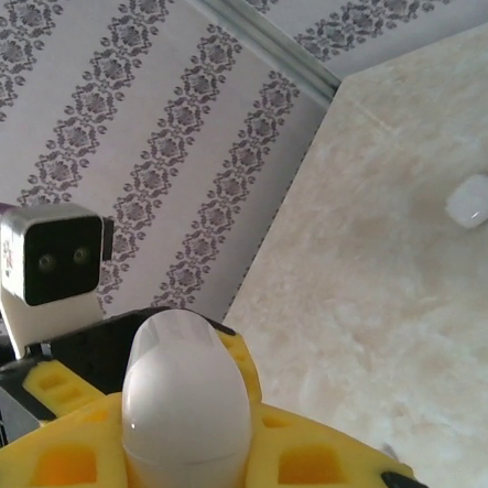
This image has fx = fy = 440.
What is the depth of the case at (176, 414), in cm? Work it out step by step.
Actual size ≈ 2.3 cm
Edge pixels: (121, 414), (250, 414)
Size in the image = 250 - 121 = 129 px
Depth = focal length * actual size / size in the image = 440 * 2.3 / 129 = 7.8 cm
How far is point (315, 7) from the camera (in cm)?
63.7
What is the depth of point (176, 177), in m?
0.74
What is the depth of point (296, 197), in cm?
69.9
